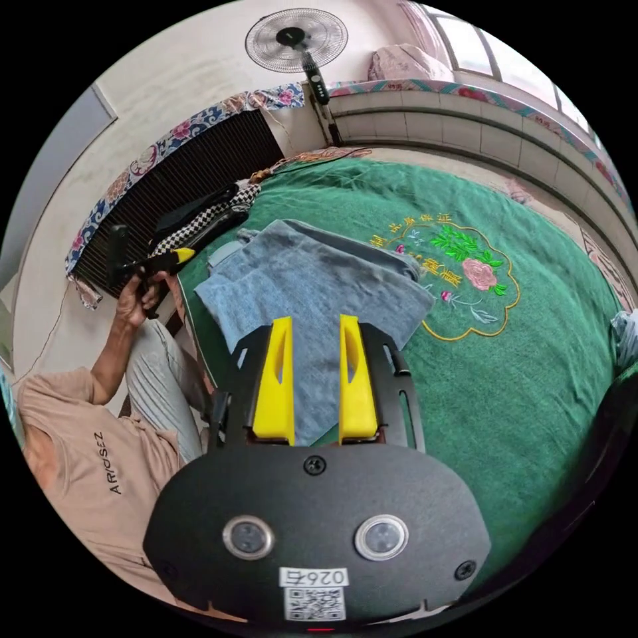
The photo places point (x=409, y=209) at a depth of 38.2 cm.
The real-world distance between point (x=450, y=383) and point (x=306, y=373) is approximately 20.7 cm.
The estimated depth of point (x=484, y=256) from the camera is 26.6 cm.
